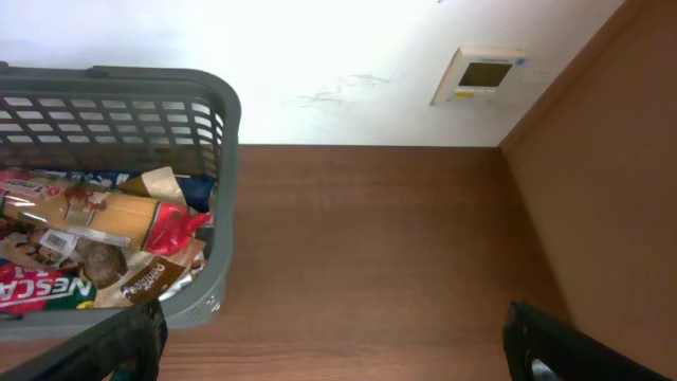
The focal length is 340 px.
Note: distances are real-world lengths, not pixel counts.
Point (352, 124) and point (350, 336) are 0.400 meters apart.
From the lens, point (570, 330) is about 0.073 meters away.
The depth of point (352, 124) is 0.705 meters.
